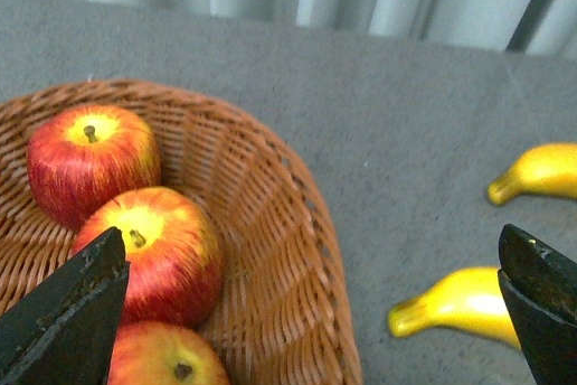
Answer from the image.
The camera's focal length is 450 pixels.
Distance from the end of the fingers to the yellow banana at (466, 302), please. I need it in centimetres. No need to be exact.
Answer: 19
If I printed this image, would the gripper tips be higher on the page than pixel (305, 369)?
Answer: yes
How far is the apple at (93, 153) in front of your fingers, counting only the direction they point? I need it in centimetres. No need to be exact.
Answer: 12
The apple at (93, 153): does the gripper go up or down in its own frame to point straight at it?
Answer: down
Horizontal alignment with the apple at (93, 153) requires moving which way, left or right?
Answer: left
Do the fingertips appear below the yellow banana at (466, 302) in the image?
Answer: no
